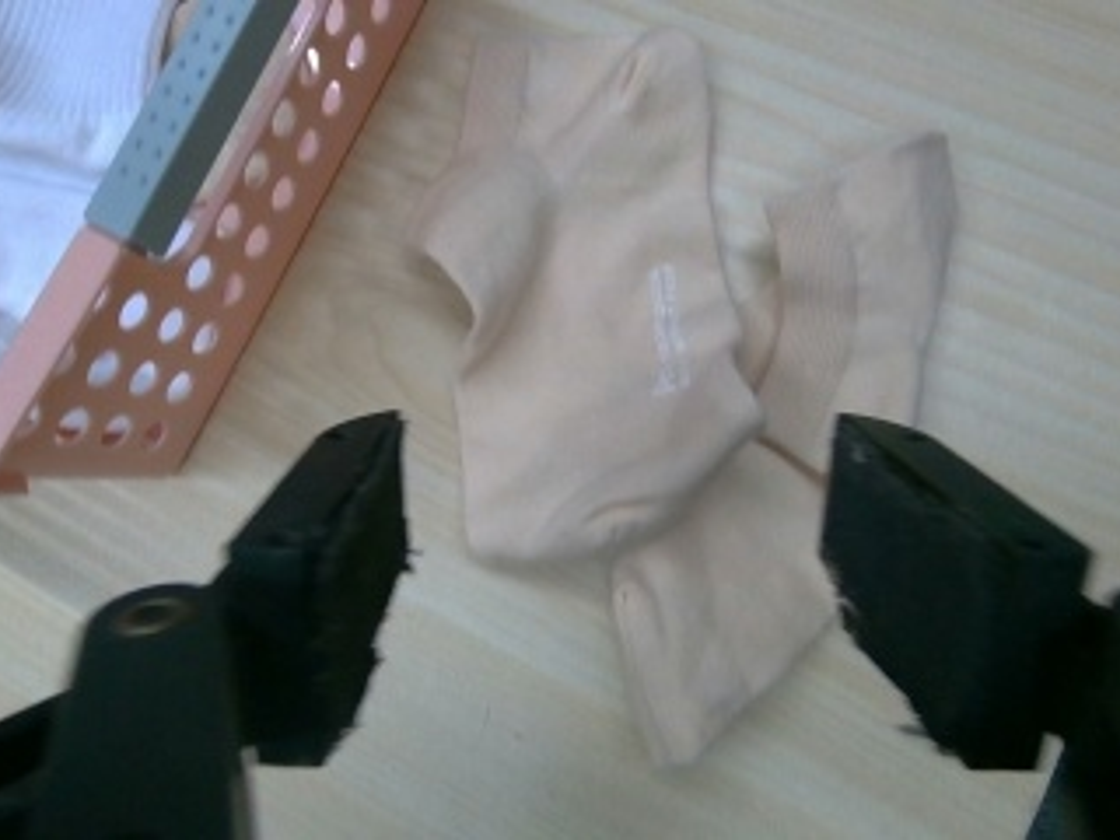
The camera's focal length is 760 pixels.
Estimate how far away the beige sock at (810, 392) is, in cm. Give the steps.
Actual span: about 18.3 cm
Edges: (651, 757), (922, 138)
Span in pixels = sqrt((922 - 651)^2 + (757 - 138)^2) = 676 px
Depth = focal length * actual span / span in pixels = 760 * 18.3 / 676 = 20.6 cm
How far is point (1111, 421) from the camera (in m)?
0.195
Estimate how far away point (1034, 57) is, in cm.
20.8
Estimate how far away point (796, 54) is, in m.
0.217
